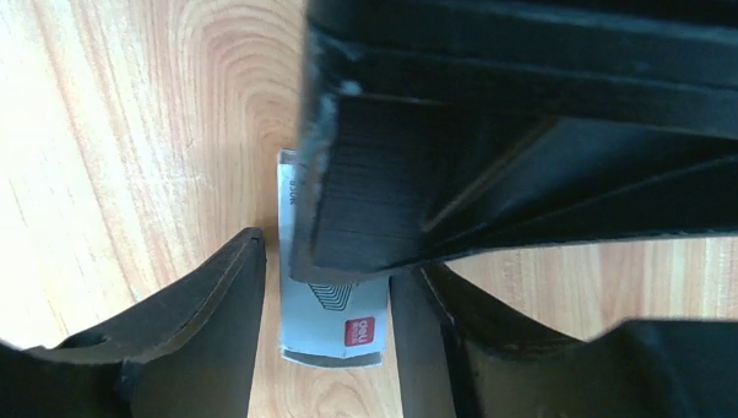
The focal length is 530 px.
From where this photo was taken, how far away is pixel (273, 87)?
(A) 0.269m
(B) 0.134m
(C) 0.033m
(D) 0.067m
B
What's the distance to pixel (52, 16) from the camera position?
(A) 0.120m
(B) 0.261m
A
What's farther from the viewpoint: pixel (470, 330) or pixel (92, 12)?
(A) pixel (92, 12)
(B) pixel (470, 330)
A
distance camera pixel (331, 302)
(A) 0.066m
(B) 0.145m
B
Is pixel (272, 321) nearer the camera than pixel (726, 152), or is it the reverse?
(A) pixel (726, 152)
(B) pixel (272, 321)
A
